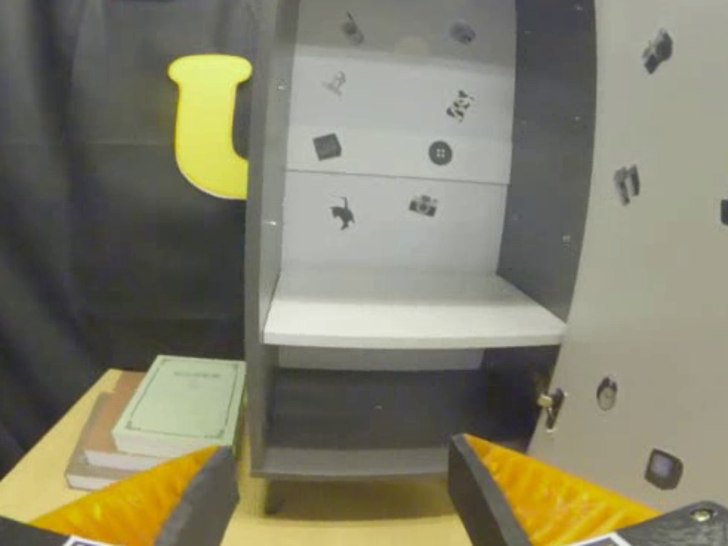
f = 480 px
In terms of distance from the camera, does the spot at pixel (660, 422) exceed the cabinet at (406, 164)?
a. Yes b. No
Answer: b
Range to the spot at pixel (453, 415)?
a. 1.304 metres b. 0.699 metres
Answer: b
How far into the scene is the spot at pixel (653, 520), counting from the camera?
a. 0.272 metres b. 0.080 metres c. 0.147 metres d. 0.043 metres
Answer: b
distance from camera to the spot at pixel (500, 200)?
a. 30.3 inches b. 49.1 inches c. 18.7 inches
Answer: a
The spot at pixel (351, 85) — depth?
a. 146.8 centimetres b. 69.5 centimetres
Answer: b
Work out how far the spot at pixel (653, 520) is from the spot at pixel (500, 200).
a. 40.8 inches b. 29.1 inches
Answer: b
